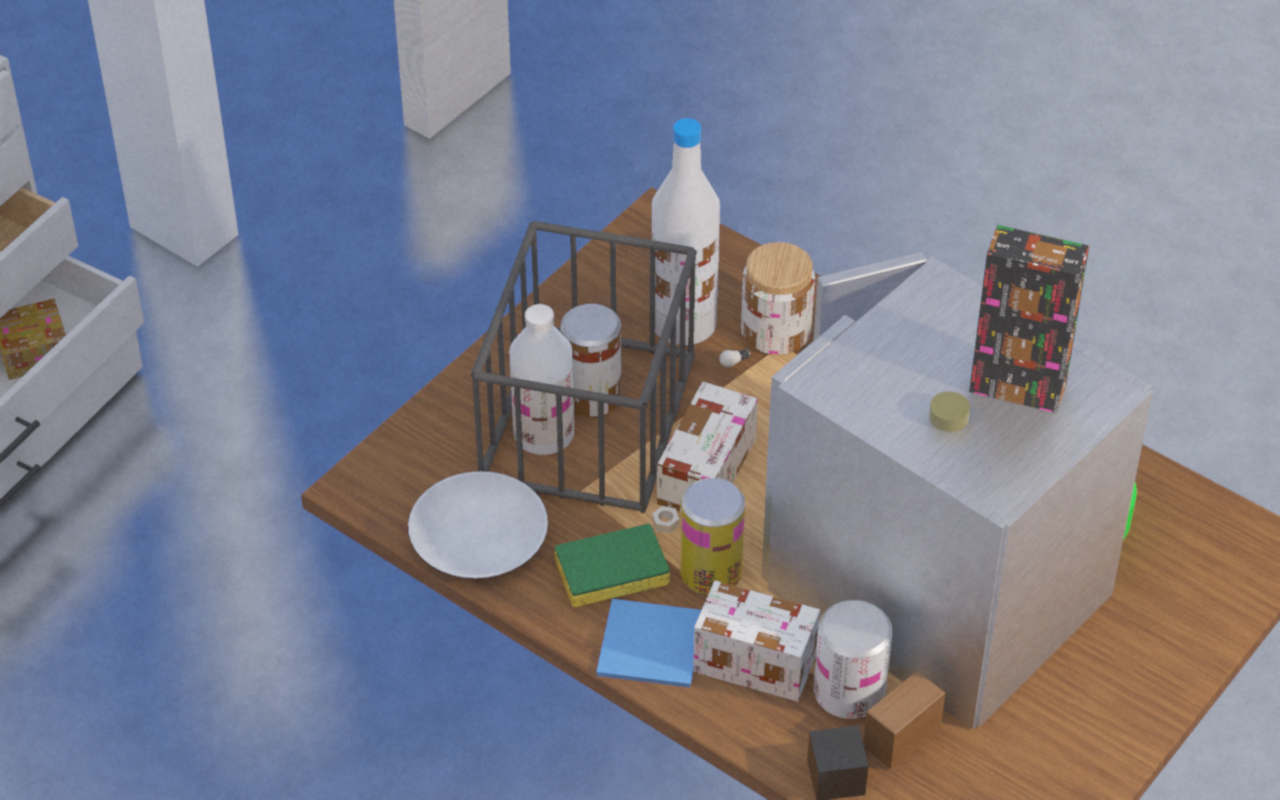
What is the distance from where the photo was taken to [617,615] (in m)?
2.90

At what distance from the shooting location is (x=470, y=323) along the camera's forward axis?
14.065 feet

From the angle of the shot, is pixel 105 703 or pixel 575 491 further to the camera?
pixel 105 703

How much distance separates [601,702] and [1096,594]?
1.07 m

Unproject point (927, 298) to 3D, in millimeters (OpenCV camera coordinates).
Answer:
(292, -103, 2785)

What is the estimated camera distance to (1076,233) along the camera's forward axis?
4.43 m

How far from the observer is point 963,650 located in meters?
2.74

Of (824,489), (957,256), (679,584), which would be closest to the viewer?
(824,489)

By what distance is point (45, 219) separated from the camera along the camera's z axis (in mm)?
3986

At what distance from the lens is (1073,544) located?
2747mm

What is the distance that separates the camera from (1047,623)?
110.61 inches

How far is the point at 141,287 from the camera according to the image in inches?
170.93

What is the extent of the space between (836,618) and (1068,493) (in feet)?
0.90

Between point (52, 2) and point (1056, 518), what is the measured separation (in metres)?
2.72

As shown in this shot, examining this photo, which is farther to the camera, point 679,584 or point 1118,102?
point 1118,102

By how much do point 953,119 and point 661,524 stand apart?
1819mm

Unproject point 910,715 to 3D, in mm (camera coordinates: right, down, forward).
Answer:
(270, 315, 2743)
